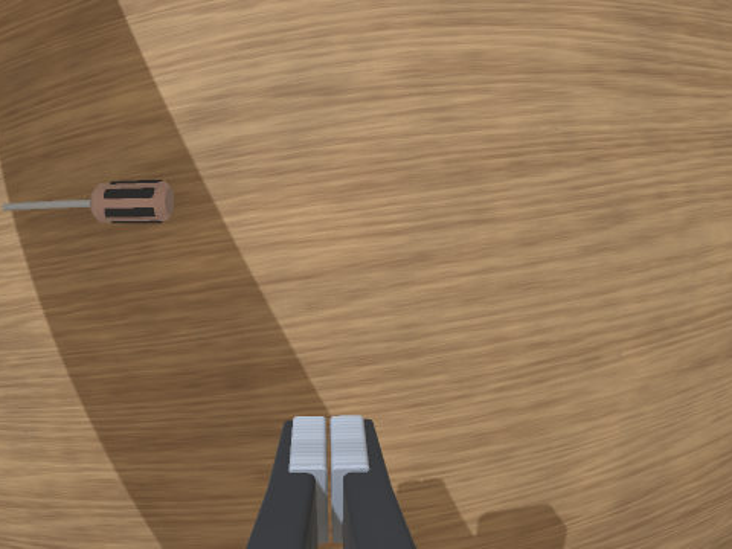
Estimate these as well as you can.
Operator: From this vantage point, how far off is the screwdriver at <118, 202>?
Robot: approx. 21.2 cm
Operator: Give the depth of pixel <392, 429> relative to the camera.
Robot: approx. 25.0 cm
Operator: What's the distance between pixel <392, 429> and pixel <69, 504>?
Robot: approx. 21.3 cm
Operator: Estimate how far from the lens pixel <703, 523> is.
Robot: approx. 27.2 cm
Operator: How far is pixel <69, 504> from where the picture was taken?
Robot: approx. 24.4 cm
Operator: Pixel <545, 339> is how far from the camera?
Robot: approx. 25.1 cm
Operator: Please tell me the depth of pixel <311, 378> as seen from the camera.
Robot: approx. 24.5 cm
